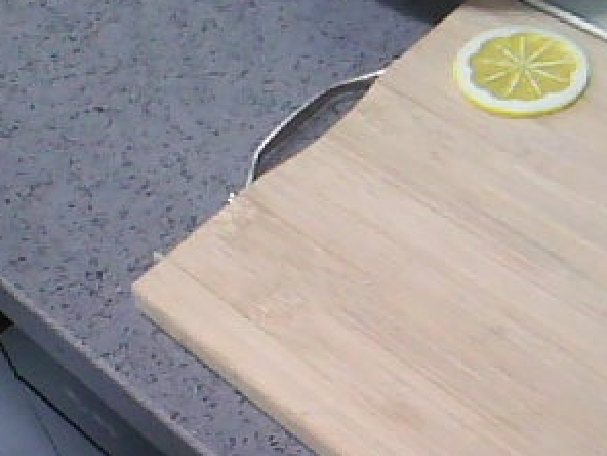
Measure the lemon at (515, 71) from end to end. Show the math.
True size ≈ 5.7 cm
Opposite edges: (454, 71), (587, 71)
Size in pixels = 587 − 454 = 133 px
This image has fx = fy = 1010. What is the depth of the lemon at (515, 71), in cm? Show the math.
Depth = focal length × true size ÷ size in pixels = 1010 × 5.7 ÷ 133 = 43.3 cm
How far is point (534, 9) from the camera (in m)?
0.48
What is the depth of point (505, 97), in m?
0.44
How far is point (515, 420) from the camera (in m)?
0.36
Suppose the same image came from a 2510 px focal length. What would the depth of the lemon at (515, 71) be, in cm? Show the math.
Depth = focal length × true size ÷ size in pixels = 2510 × 5.7 ÷ 133 = 107.6 cm
